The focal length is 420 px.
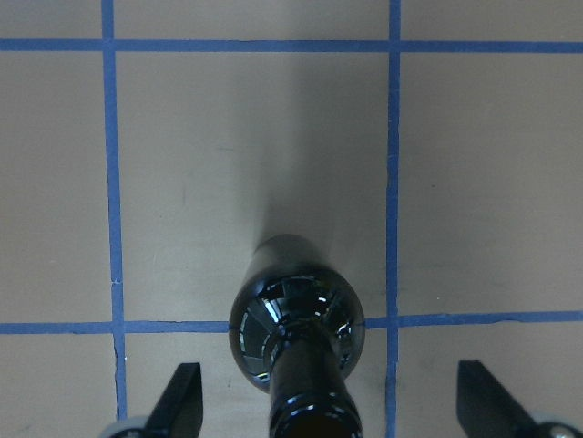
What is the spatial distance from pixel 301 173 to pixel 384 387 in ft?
0.68

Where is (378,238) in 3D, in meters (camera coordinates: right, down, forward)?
(0.073, 0.018, 0.373)

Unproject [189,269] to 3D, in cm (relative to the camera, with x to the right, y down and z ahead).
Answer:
(-9.3, 4.5, 36.7)

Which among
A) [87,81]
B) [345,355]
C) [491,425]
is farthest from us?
[87,81]

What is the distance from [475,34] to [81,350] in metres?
0.44

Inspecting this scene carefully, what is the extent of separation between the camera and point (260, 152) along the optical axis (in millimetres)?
361

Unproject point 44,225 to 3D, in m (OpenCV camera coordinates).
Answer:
(-0.214, 0.006, 0.358)

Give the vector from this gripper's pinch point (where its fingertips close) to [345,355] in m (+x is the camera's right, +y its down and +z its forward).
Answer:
(0.013, 0.009, 0.046)

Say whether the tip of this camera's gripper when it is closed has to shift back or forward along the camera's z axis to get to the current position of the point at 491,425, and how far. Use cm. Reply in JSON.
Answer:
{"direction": "back", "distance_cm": 4.0}

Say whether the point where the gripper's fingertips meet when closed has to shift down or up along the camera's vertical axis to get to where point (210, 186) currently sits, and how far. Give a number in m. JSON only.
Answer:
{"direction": "up", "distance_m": 0.086}

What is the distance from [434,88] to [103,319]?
13.78 inches

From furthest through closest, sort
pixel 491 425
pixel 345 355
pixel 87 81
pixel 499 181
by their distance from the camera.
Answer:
1. pixel 499 181
2. pixel 87 81
3. pixel 345 355
4. pixel 491 425

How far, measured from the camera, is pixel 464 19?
0.36 metres

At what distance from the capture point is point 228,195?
1.192ft

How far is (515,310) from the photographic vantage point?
38.5 centimetres

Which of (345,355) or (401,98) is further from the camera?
(401,98)

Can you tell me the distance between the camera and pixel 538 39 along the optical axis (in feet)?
1.20

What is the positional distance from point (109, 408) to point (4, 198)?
0.667ft

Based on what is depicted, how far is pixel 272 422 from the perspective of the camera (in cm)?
12.6

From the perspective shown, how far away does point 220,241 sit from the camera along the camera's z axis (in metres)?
0.37

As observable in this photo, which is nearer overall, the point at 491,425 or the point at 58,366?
the point at 491,425

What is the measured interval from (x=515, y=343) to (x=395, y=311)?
0.383 feet

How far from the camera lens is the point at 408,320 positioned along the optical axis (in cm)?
38.0

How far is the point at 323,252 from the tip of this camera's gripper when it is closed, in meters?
0.21

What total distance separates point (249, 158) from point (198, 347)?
17.2 centimetres

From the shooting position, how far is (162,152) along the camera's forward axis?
0.36m

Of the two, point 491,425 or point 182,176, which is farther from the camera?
point 182,176
